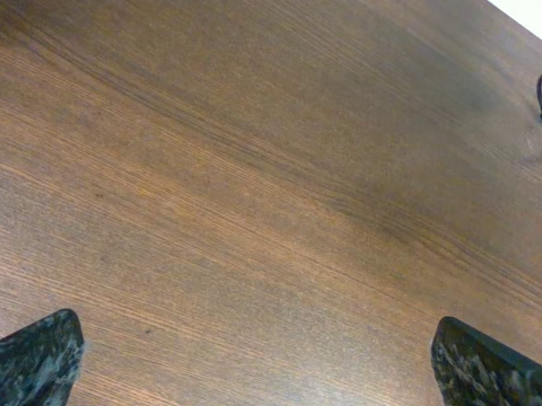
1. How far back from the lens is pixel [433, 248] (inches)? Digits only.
16.8
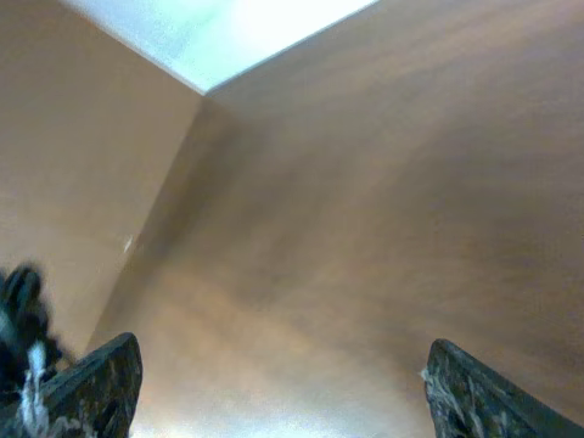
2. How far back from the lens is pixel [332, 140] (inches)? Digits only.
17.9
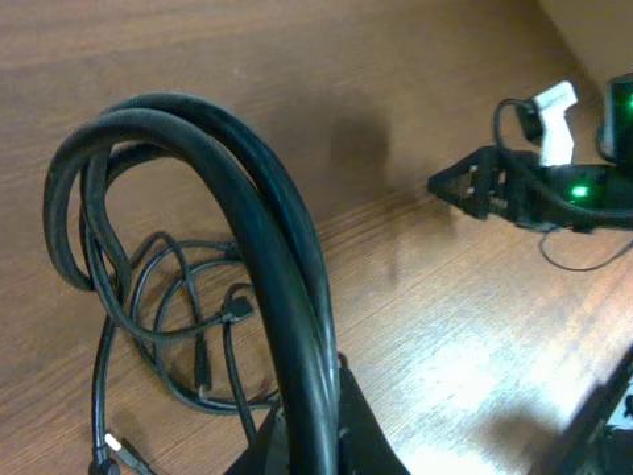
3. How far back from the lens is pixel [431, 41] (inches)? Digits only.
24.8
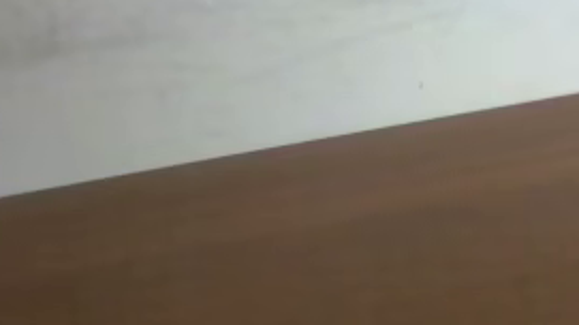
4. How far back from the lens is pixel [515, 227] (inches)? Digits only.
17.5
